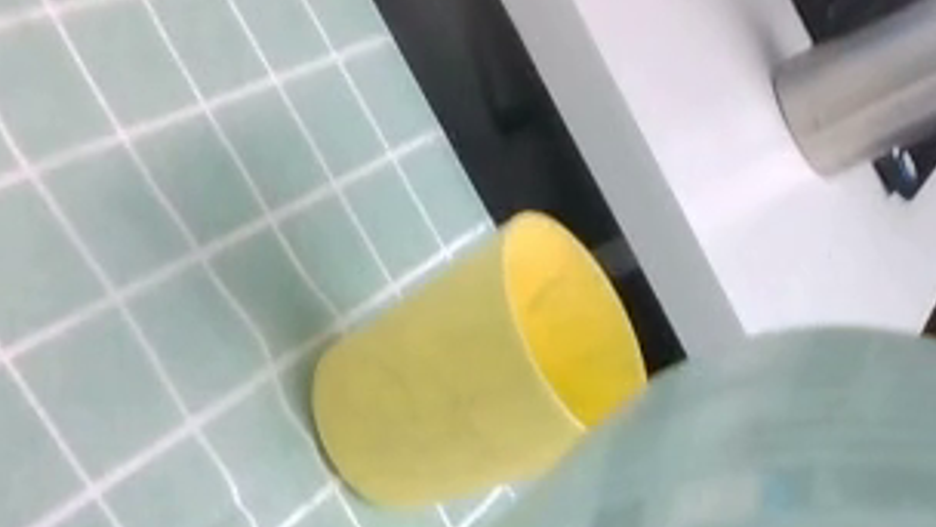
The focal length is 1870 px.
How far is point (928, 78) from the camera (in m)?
1.099
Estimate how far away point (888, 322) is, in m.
1.150
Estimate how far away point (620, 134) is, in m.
0.895
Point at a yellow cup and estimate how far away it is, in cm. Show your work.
Location: (475, 362)
Opposite edges: (339, 473), (615, 287)
Size in the image = √((615 − 339)² + (473 − 287)²) = 333 px
True size ≈ 10.3 cm
Distance from the camera = focal length × true size / size in the image = 1870 × 10.3 / 333 = 57.8 cm
